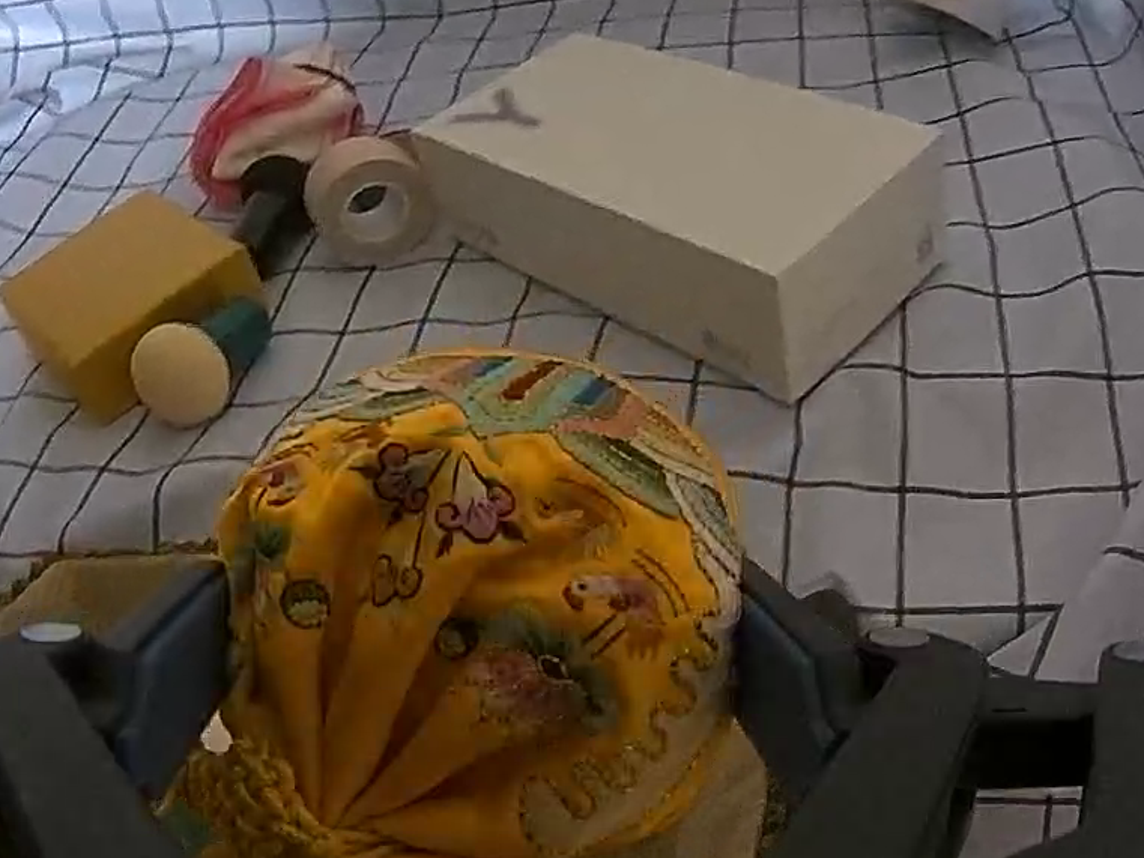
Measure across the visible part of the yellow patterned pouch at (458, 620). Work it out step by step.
Physical size ≈ 5.5 cm
Endpoints: (230, 626), (738, 614)
Size in the image = √((738 - 230)² + (626 - 614)²) = 508 px
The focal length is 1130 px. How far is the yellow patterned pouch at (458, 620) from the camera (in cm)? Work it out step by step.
Distance = focal length × physical size / size in the image = 1130 × 5.5 / 508 = 12.2 cm
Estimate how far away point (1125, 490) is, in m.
0.29
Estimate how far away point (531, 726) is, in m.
0.11
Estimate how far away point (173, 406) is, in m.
0.39
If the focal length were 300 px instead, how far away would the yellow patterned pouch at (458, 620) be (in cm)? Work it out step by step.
Distance = focal length × physical size / size in the image = 300 × 5.5 / 508 = 3.2 cm
